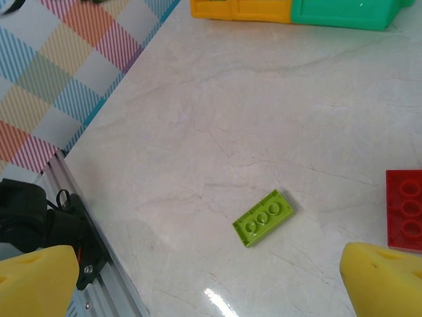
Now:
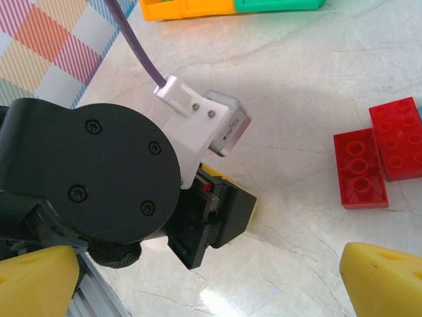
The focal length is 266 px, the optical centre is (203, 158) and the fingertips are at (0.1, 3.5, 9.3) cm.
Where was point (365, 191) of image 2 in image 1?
[415, 237]
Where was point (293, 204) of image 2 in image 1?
[331, 232]
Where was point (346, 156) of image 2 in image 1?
[398, 194]
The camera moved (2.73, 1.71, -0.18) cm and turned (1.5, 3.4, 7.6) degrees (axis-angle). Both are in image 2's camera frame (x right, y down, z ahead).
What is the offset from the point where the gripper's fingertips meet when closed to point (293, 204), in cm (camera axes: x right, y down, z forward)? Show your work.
In image 1: (331, 232)
Lens distortion: small
With the camera's turn undone = (331, 232) rotated by (-1.5, -3.4, -7.6) degrees = (322, 221)
Parallax in x = 322 - 293 = 29 px
Pixels from centre = 322 - 203 = 119 px
Depth = (focal length × move right - pixels from centre × move ahead) / parallax = (266 × 2.73 - 119 × (-0.18)) / 29 = (726.18 - (-21.42)) / 29 = 747.6 / 29 = 25.8 cm
Right of the camera = (x - centre x) × depth / focal length = (293 - 203) × 25.8 / 266 = 8.7 cm
Down from the camera = (y - centre y) × depth / focal length = (204 - 158) × 25.8 / 266 = 4.5 cm
From the fingertips = (right, down, depth) - fingertips = (8.7, 4.5, 25.8) - (0.1, 3.5, 9.3) = (8.6, 1.0, 16.5) cm
Between the fingers? no
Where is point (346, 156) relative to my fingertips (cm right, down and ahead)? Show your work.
In image 1: (398, 194)
Lens distortion: small
With the camera's turn undone = (398, 194) rotated by (-1.5, -3.4, -7.6) degrees = (379, 175)
Parallax in x = 379 - 346 = 33 px
Pixels from centre = 379 - 203 = 176 px
Depth = (focal length × move right - pixels from centre × move ahead) / parallax = (266 × 2.73 - 176 × (-0.18)) / 33 = (726.18 - (-31.68)) / 33 = 757.86 / 33 = 23.0 cm
Right of the camera = (x - centre x) × depth / focal length = (346 - 203) × 23.0 / 266 = 12.4 cm
Down from the camera = (y - centre y) × depth / focal length = (156 - 158) × 23.0 / 266 = -0.2 cm
From the fingertips = (right, down, depth) - fingertips = (12.4, -0.2, 23.0) - (0.1, 3.5, 9.3) = (12.3, -3.7, 13.7) cm
Between the fingers? no
